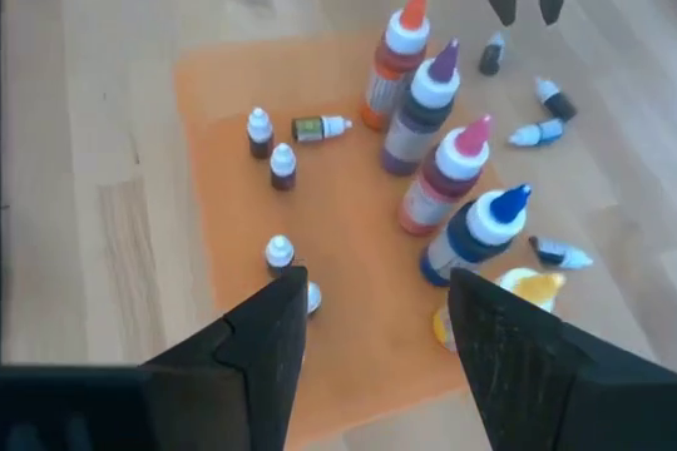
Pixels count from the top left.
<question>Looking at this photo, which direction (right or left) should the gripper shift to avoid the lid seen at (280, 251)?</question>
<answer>right</answer>
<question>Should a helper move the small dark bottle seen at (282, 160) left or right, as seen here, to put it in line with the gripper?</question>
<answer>right</answer>
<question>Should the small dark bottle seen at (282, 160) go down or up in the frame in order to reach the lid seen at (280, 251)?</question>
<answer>down</answer>
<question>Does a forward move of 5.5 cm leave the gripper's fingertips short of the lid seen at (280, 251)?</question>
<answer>yes</answer>
